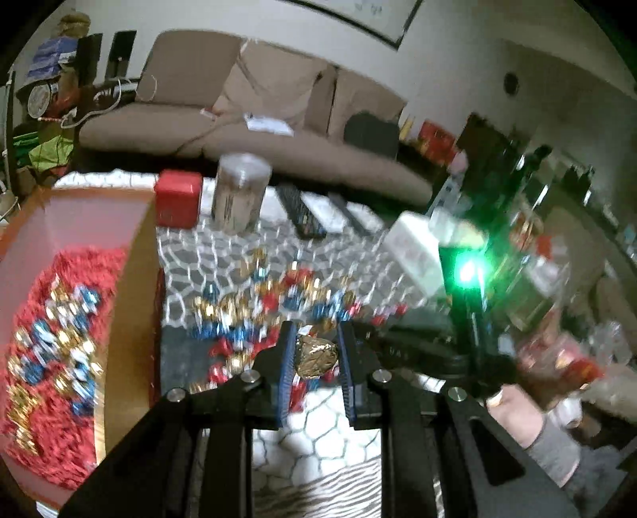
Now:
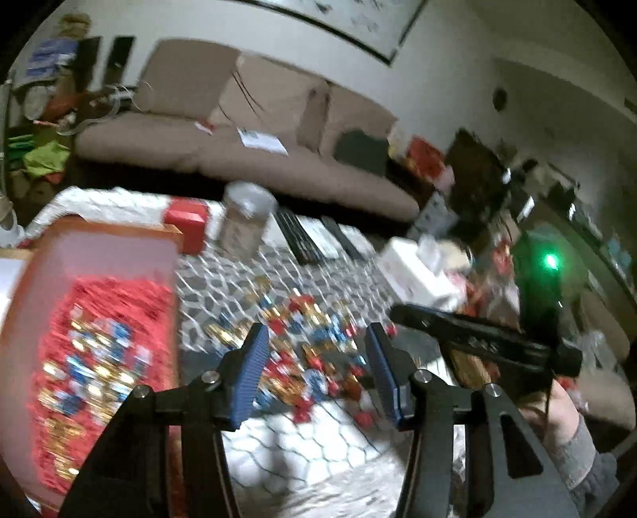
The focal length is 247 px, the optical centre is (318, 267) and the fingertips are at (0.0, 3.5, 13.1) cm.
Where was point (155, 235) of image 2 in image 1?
[132, 197]
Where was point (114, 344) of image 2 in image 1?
[81, 311]
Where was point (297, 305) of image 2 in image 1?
[292, 279]
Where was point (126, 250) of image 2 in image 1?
[105, 215]
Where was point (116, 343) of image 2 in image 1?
[83, 310]
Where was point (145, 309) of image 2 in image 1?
[119, 277]
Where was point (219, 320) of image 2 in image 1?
[203, 293]
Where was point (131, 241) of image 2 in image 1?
[111, 206]
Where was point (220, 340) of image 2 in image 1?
[202, 314]
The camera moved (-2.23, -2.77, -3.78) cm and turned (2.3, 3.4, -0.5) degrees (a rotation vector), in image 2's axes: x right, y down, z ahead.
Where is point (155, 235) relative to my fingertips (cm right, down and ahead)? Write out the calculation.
Match in image 1: (132, 197)
Lens distortion: too large to triangulate
Depth ≈ 20.0 cm
Right of the camera ≈ -15.8 cm
Down from the camera ≈ -3.1 cm
From the fingertips = (right, down, depth) - fingertips = (-15.8, -3.1, 20.0) - (0.0, 3.5, 13.1) = (-15.8, -6.6, 6.9) cm
Between the fingers? no
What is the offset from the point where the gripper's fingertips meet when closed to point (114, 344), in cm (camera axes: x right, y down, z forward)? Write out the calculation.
Match in image 1: (81, 311)
Lens distortion: too large to triangulate
Depth ≈ 15.1 cm
Right of the camera ≈ -17.6 cm
Down from the camera ≈ 6.7 cm
From the fingertips = (right, down, depth) - fingertips = (-17.6, 6.7, 15.1) - (0.0, 3.5, 13.1) = (-17.6, 3.2, 2.0) cm
Between the fingers? no
